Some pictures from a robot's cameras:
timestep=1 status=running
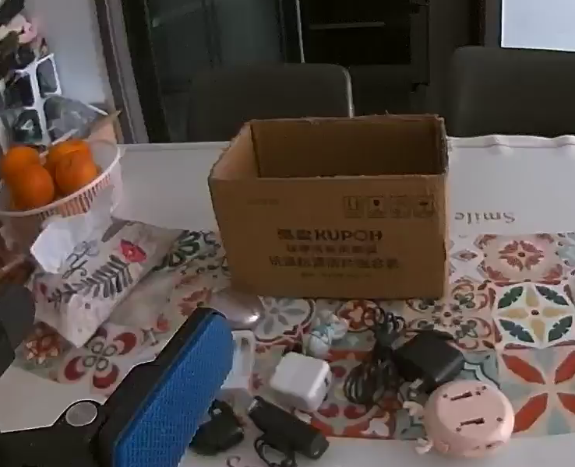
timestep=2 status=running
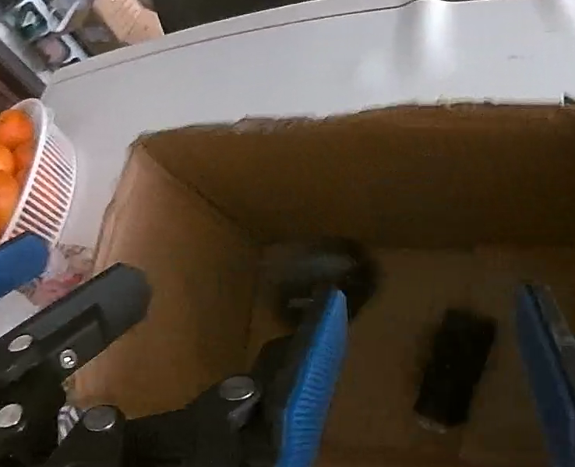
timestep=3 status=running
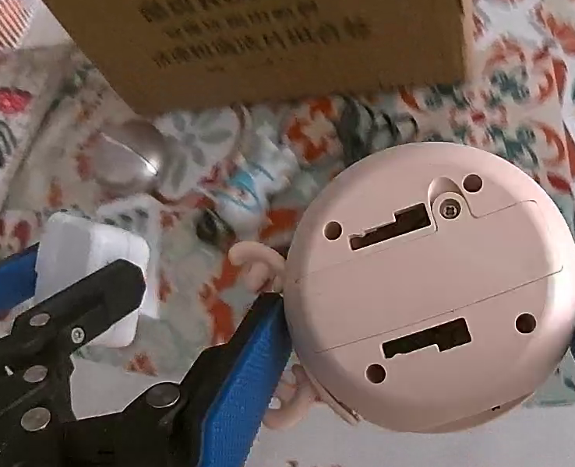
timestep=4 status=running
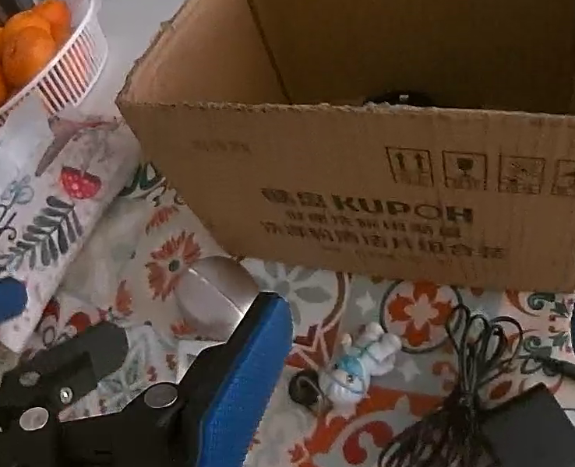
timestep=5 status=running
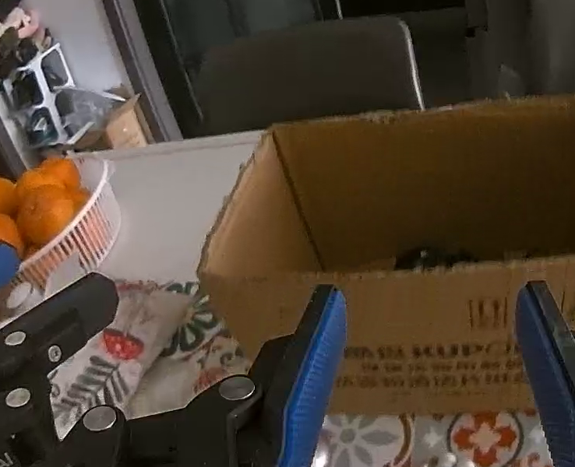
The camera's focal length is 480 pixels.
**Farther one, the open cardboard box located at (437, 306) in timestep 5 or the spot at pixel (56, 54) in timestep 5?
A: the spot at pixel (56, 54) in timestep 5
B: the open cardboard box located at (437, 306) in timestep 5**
A

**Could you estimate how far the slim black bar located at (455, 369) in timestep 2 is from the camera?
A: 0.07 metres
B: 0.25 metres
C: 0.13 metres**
B

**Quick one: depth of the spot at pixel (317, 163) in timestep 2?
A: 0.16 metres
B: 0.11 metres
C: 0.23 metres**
C

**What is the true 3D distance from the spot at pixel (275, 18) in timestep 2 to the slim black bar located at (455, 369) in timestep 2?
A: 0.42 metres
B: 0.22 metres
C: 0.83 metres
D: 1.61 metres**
A

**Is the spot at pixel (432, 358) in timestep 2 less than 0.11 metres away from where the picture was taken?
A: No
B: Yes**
A

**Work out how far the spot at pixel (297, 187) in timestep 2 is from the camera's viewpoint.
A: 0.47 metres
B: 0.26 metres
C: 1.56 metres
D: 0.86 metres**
B

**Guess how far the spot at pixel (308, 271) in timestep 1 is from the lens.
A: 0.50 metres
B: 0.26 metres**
A

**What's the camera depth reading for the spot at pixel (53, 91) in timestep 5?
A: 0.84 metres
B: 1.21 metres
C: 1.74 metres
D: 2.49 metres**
C

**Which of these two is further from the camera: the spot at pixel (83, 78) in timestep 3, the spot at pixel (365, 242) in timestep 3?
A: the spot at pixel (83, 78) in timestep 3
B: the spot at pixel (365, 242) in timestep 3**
A

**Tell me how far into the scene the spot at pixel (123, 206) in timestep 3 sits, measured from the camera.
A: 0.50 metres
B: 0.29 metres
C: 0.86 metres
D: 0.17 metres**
B

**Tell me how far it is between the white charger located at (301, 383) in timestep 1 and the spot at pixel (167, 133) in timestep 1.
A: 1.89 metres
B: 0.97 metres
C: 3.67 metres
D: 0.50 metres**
A

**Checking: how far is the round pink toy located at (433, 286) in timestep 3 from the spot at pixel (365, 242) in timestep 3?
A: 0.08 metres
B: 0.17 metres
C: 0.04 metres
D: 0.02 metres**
D

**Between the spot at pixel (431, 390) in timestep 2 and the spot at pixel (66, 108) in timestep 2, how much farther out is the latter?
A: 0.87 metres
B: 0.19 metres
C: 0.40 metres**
C

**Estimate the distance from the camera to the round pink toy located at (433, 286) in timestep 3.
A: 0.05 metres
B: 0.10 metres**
B

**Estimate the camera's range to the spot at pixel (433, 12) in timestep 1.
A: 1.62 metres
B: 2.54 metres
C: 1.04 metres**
A

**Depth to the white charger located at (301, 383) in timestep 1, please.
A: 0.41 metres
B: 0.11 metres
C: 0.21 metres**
A

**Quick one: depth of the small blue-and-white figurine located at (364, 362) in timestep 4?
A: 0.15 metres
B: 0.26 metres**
B

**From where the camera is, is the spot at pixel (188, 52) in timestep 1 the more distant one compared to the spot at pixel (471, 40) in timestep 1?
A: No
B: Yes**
B

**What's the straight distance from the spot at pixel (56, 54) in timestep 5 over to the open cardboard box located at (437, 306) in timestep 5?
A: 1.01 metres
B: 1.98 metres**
B

